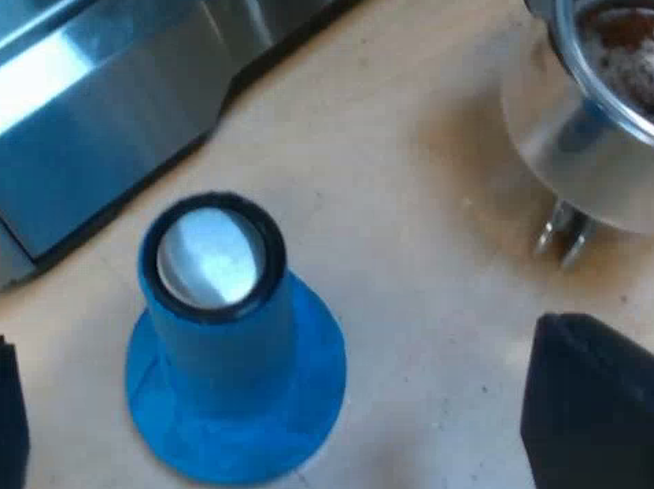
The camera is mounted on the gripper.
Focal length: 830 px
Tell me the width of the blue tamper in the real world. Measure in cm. approximately 4.7 cm
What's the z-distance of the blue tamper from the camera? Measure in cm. approximately 15.4 cm
